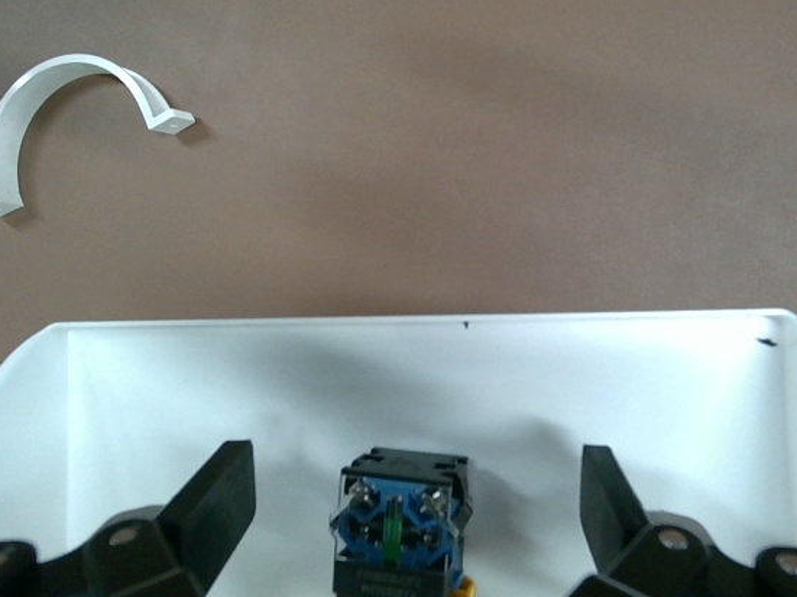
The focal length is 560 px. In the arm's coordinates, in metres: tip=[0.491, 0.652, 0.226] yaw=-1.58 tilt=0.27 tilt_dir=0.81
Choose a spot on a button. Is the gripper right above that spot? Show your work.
Button: at (402, 526)
Spot straight below the gripper: (442, 433)
Error right in the picture ~ -0.005 m
Error up in the picture ~ -0.018 m
Picture right, in the arm's axes = (cos(yaw), sin(yaw)) = (cos(-1.58), sin(-1.58)) = (-0.009, -1.000)
Picture up, in the arm's axes = (-sin(yaw), cos(yaw)) = (1.000, -0.009)
Move = error right * picture right + error up * picture up = -0.005 * (-0.009, -1.000) + (-0.018) * (1.000, -0.009) = (-0.018, 0.005) m
Target = tip + move = (0.491, 0.652) + (-0.018, 0.005) = (0.473, 0.657) m
Length of the move = sqrt((-0.018)**2 + 0.005**2) = 0.019 m
Lined up (within 0.02 m)? 0.019 < 0.02, so yes
